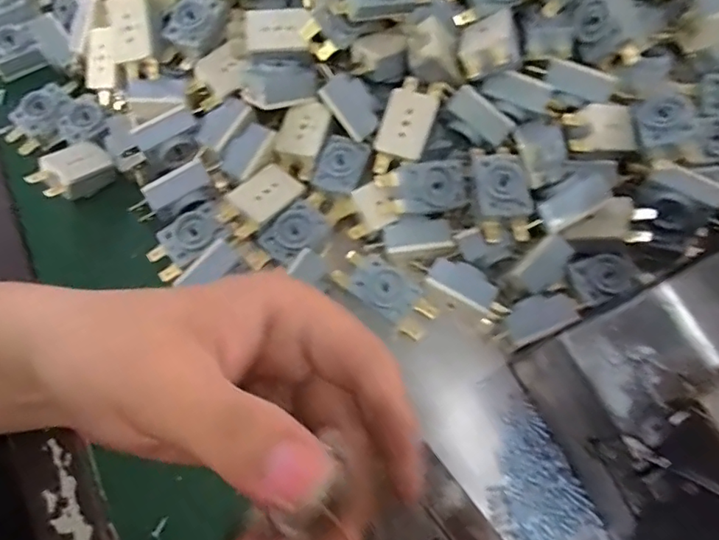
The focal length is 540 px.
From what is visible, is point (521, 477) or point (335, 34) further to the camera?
point (335, 34)

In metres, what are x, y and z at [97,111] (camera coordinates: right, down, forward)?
(-0.175, -0.105, 0.358)

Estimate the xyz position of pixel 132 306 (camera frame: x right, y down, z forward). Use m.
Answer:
(-0.076, 0.012, 0.180)

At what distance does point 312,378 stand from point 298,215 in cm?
14.0

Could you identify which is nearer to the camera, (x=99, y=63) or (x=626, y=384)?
(x=626, y=384)

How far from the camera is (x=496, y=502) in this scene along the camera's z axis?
274mm

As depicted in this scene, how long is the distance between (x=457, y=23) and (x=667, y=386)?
22.8 cm

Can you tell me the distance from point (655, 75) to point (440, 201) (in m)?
0.15

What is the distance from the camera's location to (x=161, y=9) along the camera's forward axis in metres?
0.34

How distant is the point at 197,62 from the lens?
1.074ft

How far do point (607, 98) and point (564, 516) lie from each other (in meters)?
0.23

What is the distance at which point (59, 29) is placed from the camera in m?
0.37

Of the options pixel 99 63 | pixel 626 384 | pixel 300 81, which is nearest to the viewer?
pixel 626 384

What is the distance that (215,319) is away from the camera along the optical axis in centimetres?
17.1

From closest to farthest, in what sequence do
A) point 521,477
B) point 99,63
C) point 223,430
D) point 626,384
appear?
point 223,430 → point 626,384 → point 521,477 → point 99,63

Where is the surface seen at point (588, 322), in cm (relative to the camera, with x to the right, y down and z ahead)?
(9.5, 2.2, 22.4)

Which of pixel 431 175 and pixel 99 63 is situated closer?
pixel 431 175

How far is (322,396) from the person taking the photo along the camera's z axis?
18.4cm

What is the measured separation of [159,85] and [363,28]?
0.13 m

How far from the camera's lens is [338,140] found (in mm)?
321

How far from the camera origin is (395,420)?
0.16 metres

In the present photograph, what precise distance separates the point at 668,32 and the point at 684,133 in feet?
0.21

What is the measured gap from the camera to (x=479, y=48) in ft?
0.94
